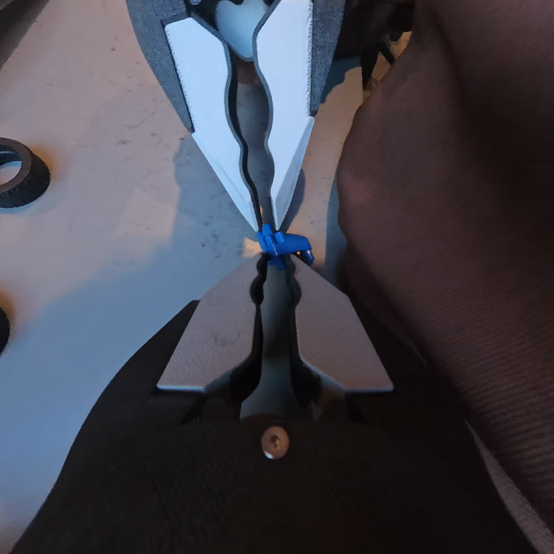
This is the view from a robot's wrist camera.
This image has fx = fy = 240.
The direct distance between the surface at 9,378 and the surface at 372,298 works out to twenty centimetres.
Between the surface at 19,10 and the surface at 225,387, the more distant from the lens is the surface at 19,10.
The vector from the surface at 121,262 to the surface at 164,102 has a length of thirteen centimetres.
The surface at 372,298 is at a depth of twelve centimetres.
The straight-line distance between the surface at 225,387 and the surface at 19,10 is thirty-four centimetres.
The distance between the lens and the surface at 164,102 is nineteen centimetres.
